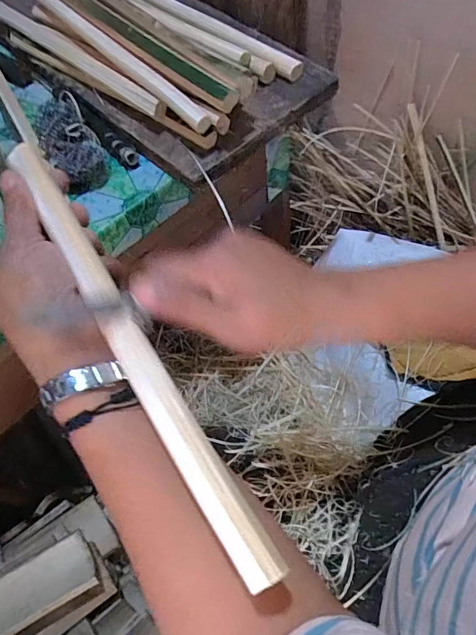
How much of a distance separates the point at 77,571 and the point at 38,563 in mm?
46

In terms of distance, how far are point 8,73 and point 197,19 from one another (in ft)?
0.77

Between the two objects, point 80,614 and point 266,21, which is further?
point 266,21

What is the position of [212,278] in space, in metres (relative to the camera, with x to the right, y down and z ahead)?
(-0.014, -0.021, 0.257)

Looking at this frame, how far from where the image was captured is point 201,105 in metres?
0.44

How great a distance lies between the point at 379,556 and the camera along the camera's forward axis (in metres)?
0.33

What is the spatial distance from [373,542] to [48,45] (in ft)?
2.01

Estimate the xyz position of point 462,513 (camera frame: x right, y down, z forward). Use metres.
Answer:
(0.135, 0.118, 0.251)

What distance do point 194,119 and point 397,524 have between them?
396 mm

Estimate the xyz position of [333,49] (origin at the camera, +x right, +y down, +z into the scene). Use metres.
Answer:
(0.153, -0.417, 0.730)

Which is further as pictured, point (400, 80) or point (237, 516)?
point (400, 80)

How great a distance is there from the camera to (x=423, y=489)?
0.35 metres

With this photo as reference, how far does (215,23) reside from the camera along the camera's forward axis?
1.794 feet

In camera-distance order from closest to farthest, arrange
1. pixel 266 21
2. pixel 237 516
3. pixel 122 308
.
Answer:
pixel 237 516
pixel 122 308
pixel 266 21

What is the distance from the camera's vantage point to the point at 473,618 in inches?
6.83

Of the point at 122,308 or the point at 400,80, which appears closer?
the point at 122,308

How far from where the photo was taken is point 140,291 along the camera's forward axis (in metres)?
0.26

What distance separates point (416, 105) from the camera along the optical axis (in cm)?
66.4

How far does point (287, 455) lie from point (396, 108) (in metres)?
0.55

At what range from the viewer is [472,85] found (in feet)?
2.18

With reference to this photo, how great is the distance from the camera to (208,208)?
50.8 cm

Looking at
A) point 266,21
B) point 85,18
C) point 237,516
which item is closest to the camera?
point 237,516

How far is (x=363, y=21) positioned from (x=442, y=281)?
1.928ft
